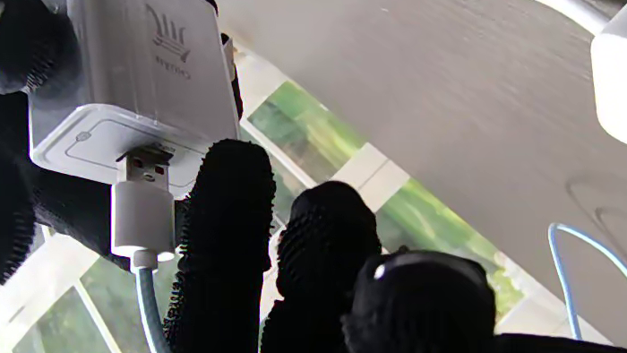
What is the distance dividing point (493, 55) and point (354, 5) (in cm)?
13.2

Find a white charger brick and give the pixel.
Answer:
[135,80]

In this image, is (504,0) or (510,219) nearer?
(504,0)

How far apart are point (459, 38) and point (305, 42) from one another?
0.285 metres

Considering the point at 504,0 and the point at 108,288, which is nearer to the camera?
the point at 504,0

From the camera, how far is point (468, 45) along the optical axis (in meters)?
0.270

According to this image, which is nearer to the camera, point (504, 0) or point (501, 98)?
point (504, 0)

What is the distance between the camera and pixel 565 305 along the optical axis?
462 mm

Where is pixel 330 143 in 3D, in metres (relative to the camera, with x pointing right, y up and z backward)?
(0.023, 0.045, -0.707)

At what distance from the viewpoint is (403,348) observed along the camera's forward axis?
0.201 ft

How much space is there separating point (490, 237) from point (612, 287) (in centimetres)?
16.9

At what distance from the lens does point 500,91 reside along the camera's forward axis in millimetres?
278

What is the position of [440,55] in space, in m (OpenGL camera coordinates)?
(0.075, 0.071, -0.305)

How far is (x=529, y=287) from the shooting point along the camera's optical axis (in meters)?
0.523

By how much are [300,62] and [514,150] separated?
37.6 cm

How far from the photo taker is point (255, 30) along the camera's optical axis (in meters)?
0.720

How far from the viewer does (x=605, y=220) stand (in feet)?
0.927

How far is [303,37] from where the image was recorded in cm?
53.0
